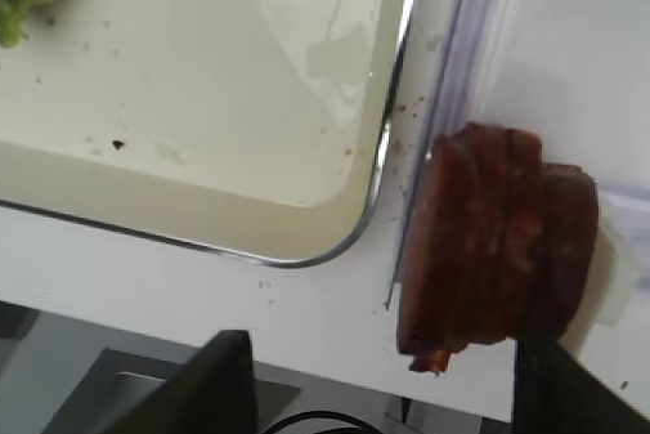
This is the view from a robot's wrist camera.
Find the offset of the patties located at (498, 247) from the fingertip point, expressed in the gripper frame. Give it in centimetres. Roughly is fine. Use a full sentence. -> Reaching the patties located at (498, 247) means the fingers travel 3 cm to the right, 1 cm up and 3 cm forward.
